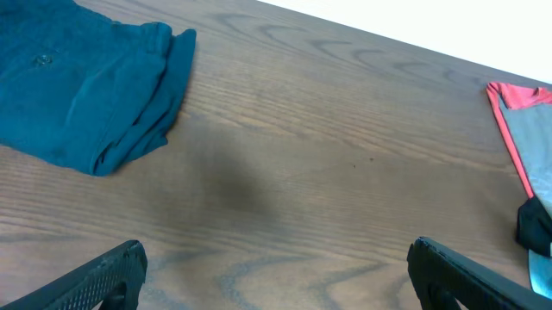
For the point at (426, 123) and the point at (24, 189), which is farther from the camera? point at (426, 123)
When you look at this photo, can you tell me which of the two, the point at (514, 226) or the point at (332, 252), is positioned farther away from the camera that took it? point at (514, 226)
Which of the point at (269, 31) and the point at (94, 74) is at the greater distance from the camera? point at (269, 31)
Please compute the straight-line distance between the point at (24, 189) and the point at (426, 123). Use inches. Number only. 24.4
